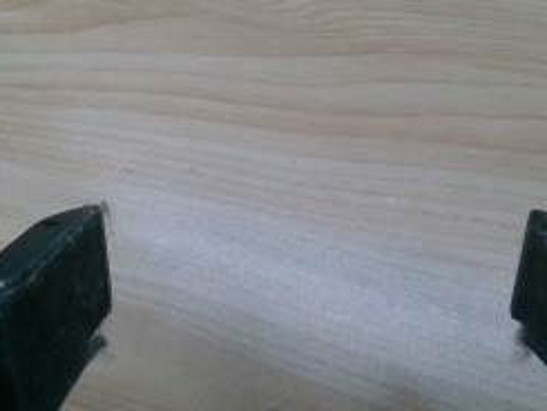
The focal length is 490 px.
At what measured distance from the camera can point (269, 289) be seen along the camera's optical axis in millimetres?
133

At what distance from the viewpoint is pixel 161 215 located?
14.5 cm

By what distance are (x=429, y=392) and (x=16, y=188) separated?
13.3 centimetres

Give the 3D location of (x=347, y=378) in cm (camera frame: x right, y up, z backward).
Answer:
(1.8, -4.3, -12.0)

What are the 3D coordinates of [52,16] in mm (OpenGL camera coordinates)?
(-89, 76, -195)

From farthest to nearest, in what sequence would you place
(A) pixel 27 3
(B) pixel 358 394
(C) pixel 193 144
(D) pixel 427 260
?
(A) pixel 27 3 → (C) pixel 193 144 → (D) pixel 427 260 → (B) pixel 358 394

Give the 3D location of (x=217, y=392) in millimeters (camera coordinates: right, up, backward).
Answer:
(-14, -46, -118)

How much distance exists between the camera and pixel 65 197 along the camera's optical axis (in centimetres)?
14.8

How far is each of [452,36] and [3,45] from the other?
17.4cm

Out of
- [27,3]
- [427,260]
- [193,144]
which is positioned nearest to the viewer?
[427,260]

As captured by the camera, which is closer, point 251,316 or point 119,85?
point 251,316

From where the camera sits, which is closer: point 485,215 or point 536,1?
point 485,215

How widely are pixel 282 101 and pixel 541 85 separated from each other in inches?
3.73

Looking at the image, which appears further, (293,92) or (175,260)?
(293,92)

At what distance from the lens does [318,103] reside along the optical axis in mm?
171

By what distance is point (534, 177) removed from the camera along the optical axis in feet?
0.51

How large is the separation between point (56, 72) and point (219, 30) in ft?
0.21

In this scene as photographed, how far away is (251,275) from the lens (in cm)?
13.5

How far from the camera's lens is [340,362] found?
12.2 centimetres

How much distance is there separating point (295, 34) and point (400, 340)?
0.12 m

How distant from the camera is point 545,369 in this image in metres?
0.12

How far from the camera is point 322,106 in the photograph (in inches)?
6.71

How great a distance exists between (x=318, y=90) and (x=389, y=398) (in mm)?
106
